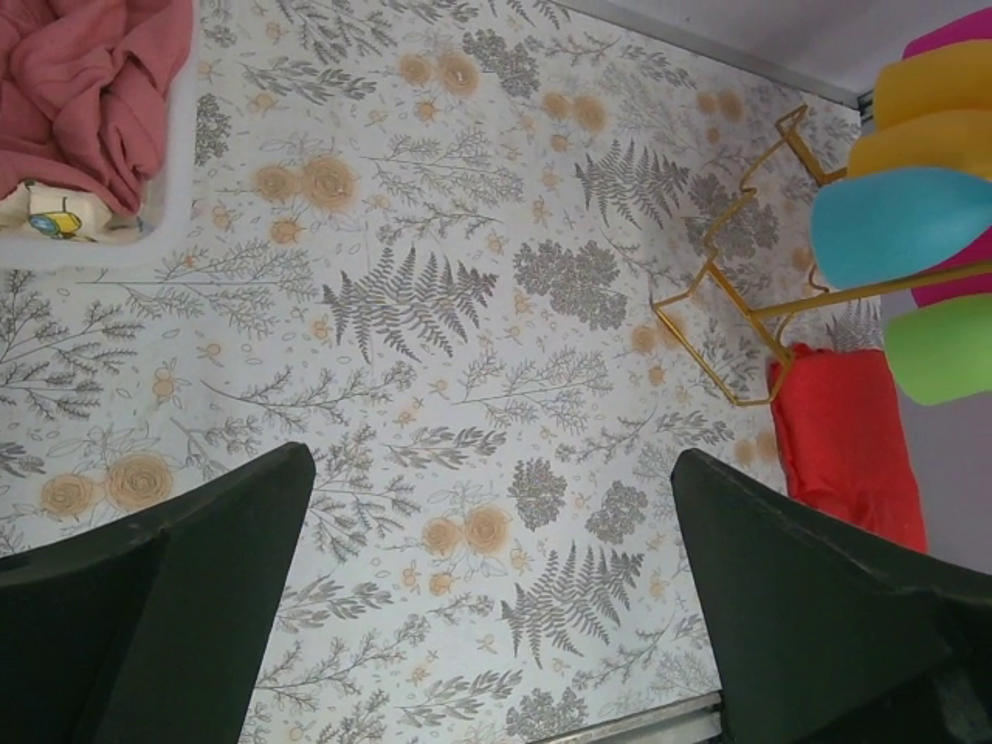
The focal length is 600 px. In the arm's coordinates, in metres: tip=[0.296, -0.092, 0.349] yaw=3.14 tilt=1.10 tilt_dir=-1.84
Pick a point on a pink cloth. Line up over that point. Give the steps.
Pink cloth: pixel (87, 65)
Going straight down, the gripper lands at: (280, 470)
Error right in the picture ≈ -0.126 m
Error up in the picture ≈ 0.211 m
Picture right, in the arm's axes = (cos(yaw), sin(yaw)) = (cos(3.14), sin(3.14)) = (-1.000, 0.002)
Picture up, in the arm's axes = (-sin(yaw), cos(yaw)) = (-0.002, -1.000)
Move = error right · picture right + error up · picture up = -0.126 · (-1.000, 0.002) + 0.211 · (-0.002, -1.000) = (0.126, -0.211) m
Target = tip + move = (0.296, -0.092) + (0.126, -0.211) = (0.422, -0.303) m
Distance to move = √(0.126² + (-0.211)²) = 0.246 m
Lined up before moving (within 0.02 m)? 0.246 ≥ 0.02, so no
